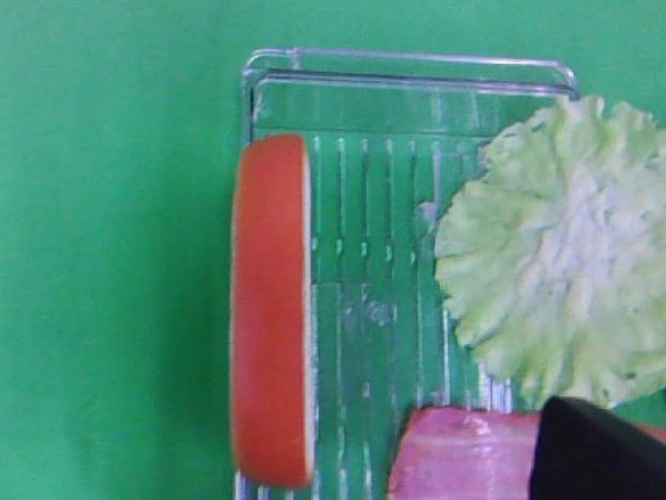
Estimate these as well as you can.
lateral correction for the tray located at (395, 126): right by 8.2 cm
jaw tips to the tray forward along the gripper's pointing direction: 24.0 cm
